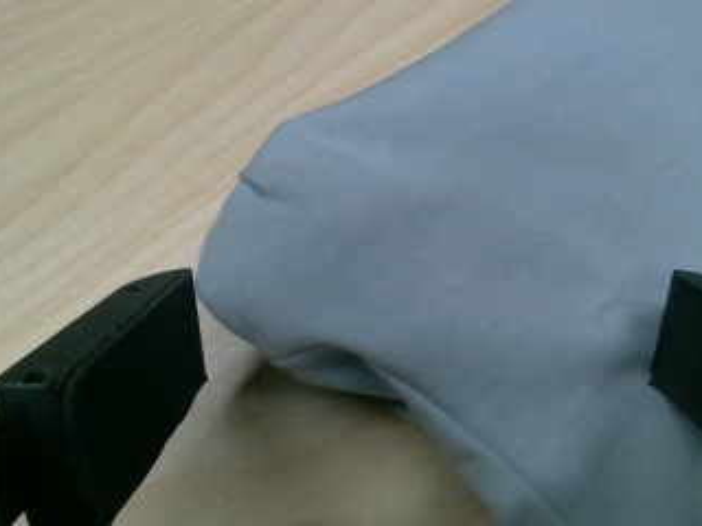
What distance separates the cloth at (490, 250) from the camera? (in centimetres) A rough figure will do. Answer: 10 cm
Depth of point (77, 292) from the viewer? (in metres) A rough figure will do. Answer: 0.12 m
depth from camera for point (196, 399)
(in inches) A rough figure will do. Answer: 4 in
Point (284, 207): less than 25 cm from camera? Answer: yes
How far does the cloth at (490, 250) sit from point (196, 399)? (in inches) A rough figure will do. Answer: 3 in
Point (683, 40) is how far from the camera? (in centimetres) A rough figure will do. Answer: 12 cm
